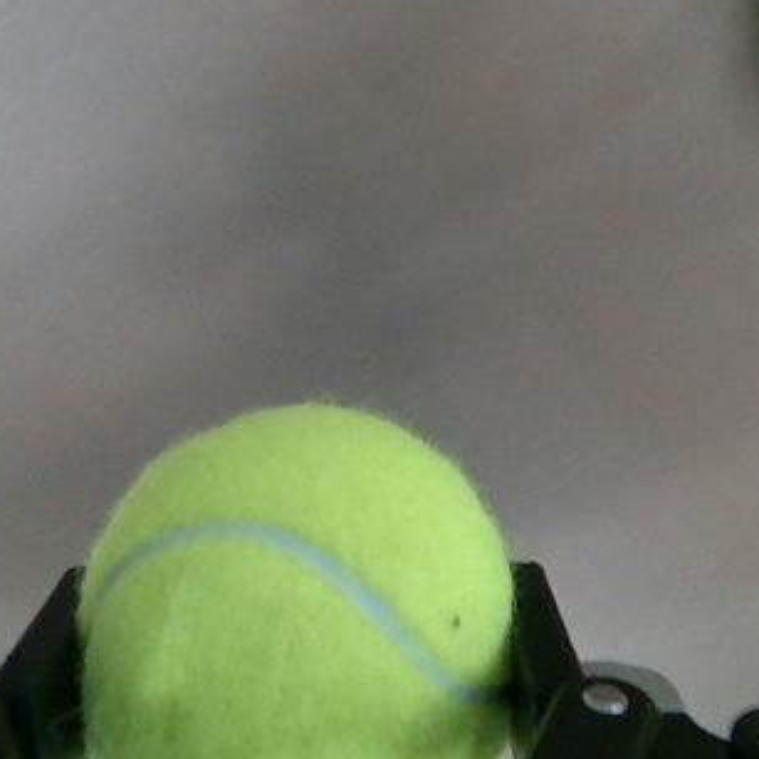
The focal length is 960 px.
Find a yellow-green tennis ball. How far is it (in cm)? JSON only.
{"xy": [297, 589], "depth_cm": 12.2}
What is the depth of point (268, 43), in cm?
28.5
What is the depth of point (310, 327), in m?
0.340
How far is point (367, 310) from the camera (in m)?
0.332
